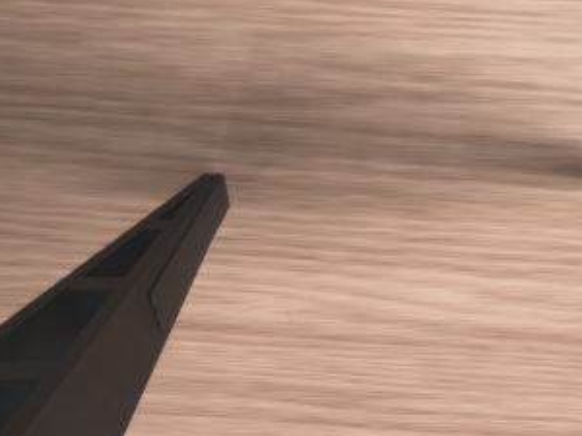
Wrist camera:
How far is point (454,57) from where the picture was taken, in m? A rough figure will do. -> I'd estimate 0.09 metres.
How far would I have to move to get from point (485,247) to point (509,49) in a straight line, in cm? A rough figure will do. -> It comes to 5 centimetres.
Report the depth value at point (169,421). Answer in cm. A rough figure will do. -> Close to 17 centimetres.
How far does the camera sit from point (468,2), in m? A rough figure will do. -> Its depth is about 0.09 metres.
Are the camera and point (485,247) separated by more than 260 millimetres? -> No
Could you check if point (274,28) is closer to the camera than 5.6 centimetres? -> No
